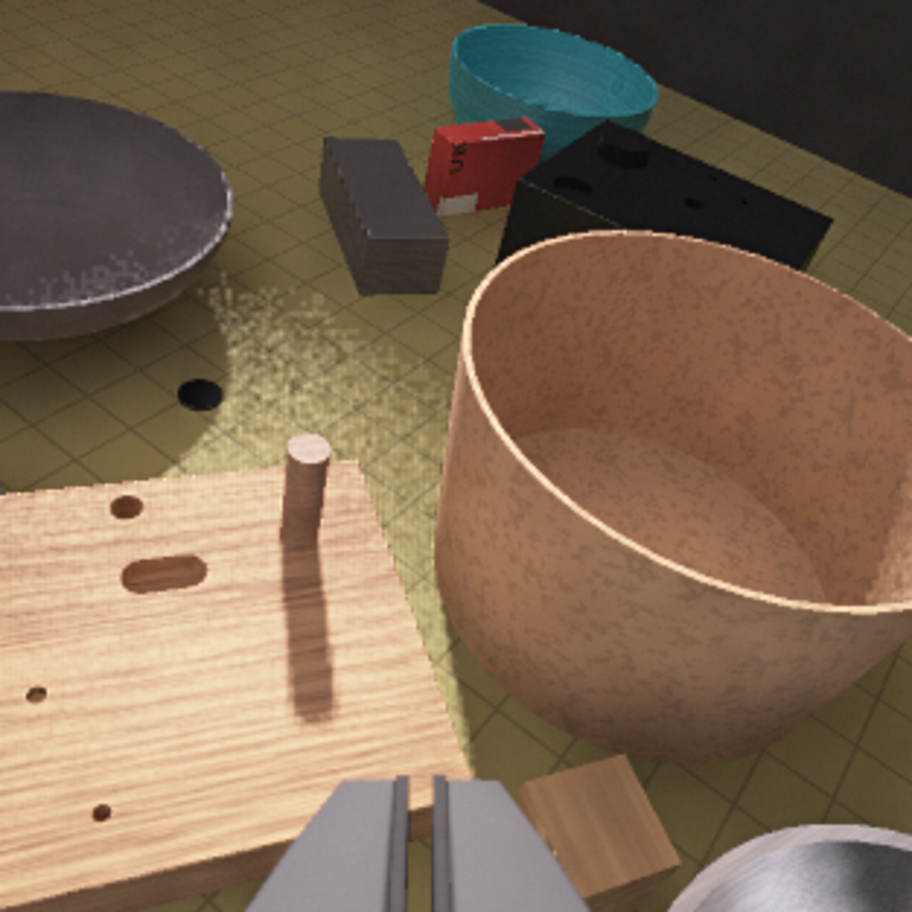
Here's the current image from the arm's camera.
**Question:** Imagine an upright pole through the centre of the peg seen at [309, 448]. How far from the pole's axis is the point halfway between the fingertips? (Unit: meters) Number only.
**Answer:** 0.146

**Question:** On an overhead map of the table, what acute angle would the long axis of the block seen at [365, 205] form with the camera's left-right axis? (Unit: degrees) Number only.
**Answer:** 72

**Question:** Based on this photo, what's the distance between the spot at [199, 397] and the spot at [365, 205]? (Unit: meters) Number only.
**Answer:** 0.135

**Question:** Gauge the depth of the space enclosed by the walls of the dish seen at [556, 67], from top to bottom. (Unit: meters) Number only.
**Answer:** 0.043

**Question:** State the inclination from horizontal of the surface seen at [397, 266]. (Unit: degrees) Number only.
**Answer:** 90

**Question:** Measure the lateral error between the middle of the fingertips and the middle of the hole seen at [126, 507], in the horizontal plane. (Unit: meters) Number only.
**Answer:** 0.168

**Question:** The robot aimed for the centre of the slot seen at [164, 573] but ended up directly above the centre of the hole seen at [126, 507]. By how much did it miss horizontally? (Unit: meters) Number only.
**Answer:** 0.030

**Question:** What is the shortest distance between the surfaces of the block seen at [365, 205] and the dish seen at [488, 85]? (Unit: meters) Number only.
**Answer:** 0.071

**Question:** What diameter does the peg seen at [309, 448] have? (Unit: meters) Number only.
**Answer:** 0.013

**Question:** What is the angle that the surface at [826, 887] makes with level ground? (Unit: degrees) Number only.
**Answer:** 49

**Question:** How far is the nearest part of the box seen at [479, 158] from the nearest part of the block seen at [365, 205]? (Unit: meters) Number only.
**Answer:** 0.017

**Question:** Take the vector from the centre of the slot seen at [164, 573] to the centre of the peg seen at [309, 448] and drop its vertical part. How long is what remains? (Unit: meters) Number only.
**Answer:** 0.045

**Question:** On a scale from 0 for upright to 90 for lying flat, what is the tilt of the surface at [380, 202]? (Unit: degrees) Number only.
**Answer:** 90

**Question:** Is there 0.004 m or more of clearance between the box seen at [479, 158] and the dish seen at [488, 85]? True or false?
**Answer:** True.

